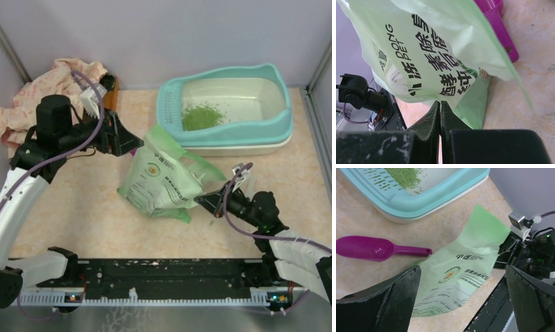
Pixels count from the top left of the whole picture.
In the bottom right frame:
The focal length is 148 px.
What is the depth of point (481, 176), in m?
0.525
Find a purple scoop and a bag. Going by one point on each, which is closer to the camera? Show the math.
Purple scoop: pixel (363, 248), depth ≈ 35.0 cm
Bag: pixel (462, 270), depth ≈ 29.8 cm
Comparison: 29.8 < 35.0
Answer: bag
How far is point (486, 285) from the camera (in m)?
0.551
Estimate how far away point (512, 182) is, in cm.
74.8
